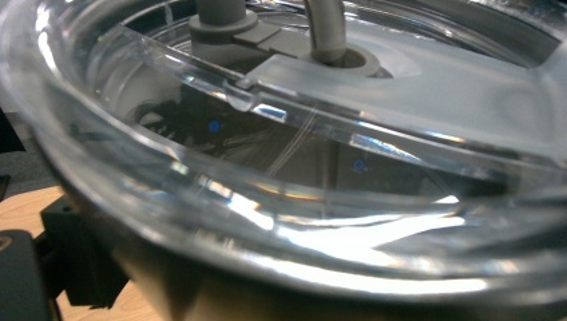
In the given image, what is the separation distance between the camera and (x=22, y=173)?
4.011 ft

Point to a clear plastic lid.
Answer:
(334,166)
